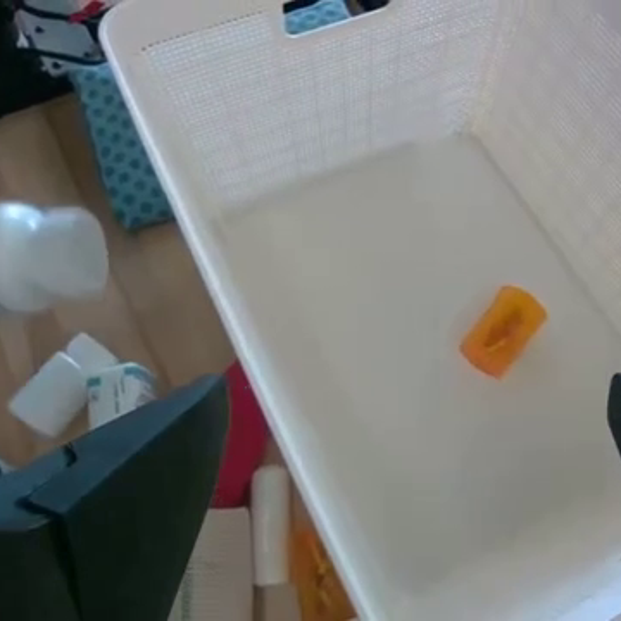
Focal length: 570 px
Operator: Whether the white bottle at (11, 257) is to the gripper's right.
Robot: no
